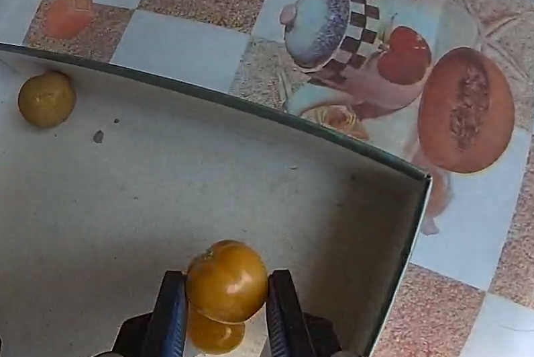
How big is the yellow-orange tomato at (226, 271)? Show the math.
Real span ≈ 2.4 cm
Edges: (226, 240), (226, 323)
Span in the image = 323 - 240 = 83 px
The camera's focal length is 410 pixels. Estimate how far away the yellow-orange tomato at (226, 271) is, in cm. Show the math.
Distance from the camera = focal length · real span / span in the image = 410 · 2.4 / 83 = 11.9 cm
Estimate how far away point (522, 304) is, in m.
0.126
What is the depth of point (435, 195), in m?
0.142
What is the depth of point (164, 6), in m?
0.185
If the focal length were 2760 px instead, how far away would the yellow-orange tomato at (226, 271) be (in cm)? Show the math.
Distance from the camera = focal length · real span / span in the image = 2760 · 2.4 / 83 = 79.8 cm
